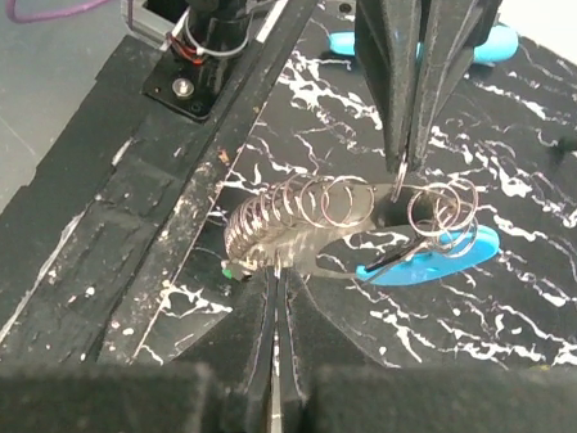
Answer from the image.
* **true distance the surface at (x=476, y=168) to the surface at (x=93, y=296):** 41.9 cm
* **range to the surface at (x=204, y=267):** 44.3 cm
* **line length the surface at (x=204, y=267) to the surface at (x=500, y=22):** 50.7 cm
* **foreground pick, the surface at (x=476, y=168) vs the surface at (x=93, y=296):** the surface at (x=93, y=296)
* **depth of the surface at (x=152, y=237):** 44.5 cm
